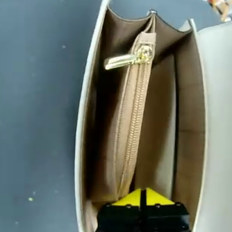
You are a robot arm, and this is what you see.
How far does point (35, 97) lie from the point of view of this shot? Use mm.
roughly 156 mm
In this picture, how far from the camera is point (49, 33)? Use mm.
roughly 167 mm
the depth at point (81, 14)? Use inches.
roughly 7.4 in
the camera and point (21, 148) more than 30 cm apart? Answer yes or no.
no
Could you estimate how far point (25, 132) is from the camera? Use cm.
roughly 14.6 cm
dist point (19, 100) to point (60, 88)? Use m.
roughly 0.053 m
